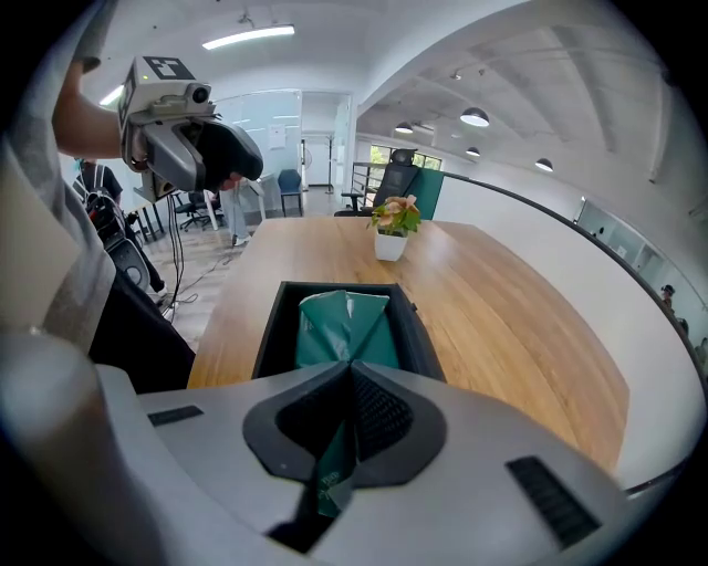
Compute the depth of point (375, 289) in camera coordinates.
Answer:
About 7.1 in from the camera.
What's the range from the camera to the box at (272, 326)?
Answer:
It's about 5.3 in away.
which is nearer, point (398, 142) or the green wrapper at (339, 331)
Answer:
The green wrapper at (339, 331) is nearer the lens.
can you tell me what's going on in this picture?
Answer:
a gripper is holding a green plastic package over a dark open box on a wooden table in an office, while a person at the left holds another gripper device.
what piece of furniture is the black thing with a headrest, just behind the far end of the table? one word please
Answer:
chair
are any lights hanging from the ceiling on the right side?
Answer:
yes, there are several dome-shaped lights hanging there.
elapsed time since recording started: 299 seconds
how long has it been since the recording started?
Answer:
it's been 299 seconds since the recording started.
